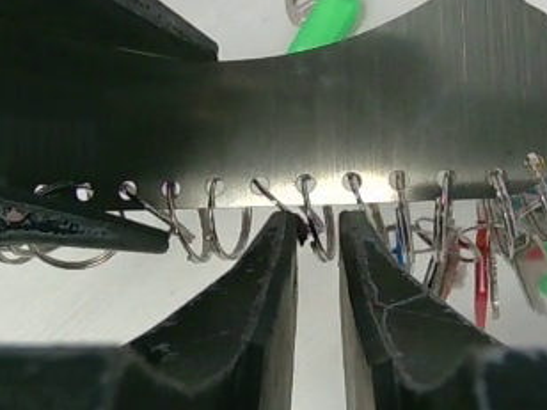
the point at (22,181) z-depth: 15.1 centimetres.
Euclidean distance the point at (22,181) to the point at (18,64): 2.6 centimetres.
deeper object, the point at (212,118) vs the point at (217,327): The point at (212,118).
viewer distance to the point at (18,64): 15.3 centimetres.
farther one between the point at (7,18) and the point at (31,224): The point at (7,18).
